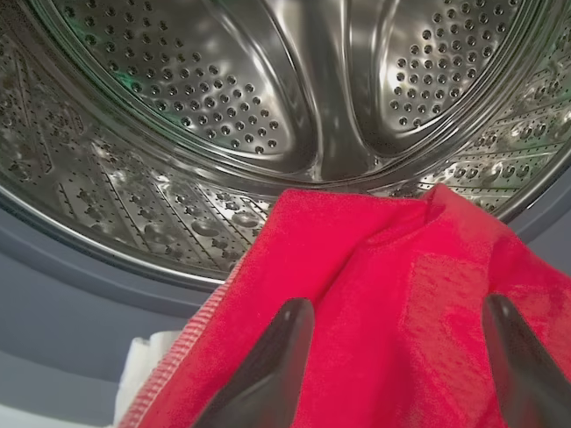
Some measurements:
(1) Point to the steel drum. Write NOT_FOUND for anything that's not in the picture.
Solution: [273, 64]
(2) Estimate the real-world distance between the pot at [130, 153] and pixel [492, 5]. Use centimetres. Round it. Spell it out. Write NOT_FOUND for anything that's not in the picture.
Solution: NOT_FOUND
